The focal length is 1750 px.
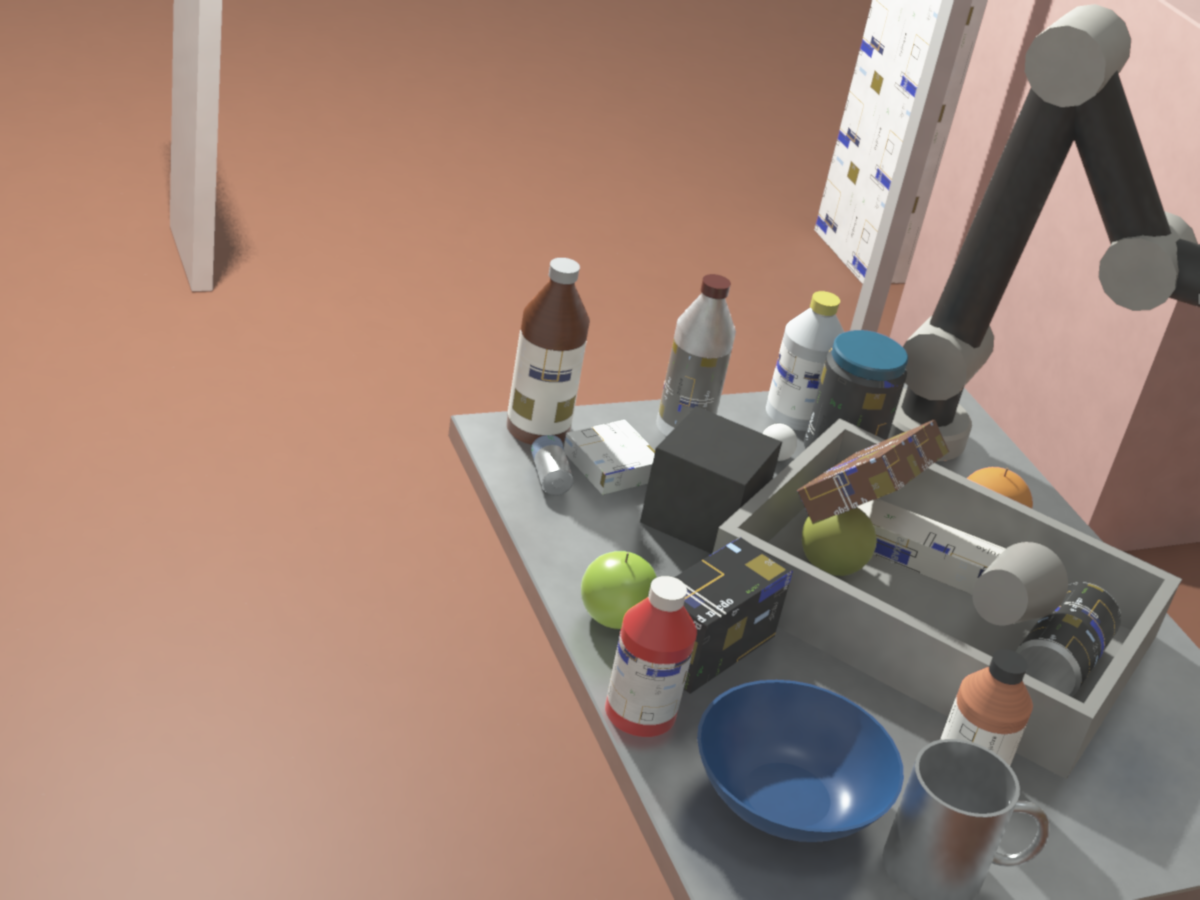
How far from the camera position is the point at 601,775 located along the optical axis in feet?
8.028

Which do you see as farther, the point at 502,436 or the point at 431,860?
the point at 431,860

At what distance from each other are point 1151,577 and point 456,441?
0.722m

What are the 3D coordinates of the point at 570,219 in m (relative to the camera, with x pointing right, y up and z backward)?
(-0.064, 0.498, -3.793)

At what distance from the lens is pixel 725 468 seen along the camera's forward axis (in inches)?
67.41

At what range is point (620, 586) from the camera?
159.5cm

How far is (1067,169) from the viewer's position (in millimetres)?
2981

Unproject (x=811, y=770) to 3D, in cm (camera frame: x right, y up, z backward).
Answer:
(18.3, -27.7, -151.6)

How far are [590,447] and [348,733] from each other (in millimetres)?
804

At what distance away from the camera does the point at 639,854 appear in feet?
7.673

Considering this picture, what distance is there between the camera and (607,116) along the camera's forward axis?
4262mm

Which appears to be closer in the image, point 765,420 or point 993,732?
point 993,732

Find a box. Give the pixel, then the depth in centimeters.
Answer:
(706, 476), 171.1 centimeters

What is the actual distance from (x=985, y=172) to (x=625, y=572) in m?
1.847

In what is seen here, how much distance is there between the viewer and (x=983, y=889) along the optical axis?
144.0 cm

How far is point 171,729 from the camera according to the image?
239.1 cm

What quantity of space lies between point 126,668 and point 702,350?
1.082 metres

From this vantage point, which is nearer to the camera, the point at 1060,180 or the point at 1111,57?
the point at 1111,57
